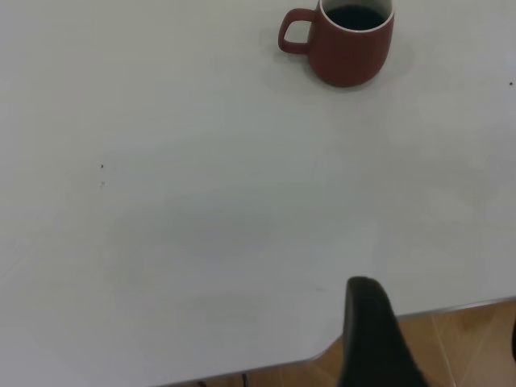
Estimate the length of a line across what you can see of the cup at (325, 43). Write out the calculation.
Physical size ≈ 12.9 cm
Edge pixels: (278, 43), (389, 43)
Size in pixels = 389 − 278 = 111 px
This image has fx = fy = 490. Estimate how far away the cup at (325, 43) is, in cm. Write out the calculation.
Distance = focal length × physical size ÷ size in pixels = 490 × 12.9 ÷ 111 = 56.9 cm
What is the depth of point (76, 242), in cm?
50.2
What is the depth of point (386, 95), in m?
0.579
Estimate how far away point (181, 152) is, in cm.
54.7
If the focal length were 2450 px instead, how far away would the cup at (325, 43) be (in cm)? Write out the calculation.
Distance = focal length × physical size ÷ size in pixels = 2450 × 12.9 ÷ 111 = 284.7 cm
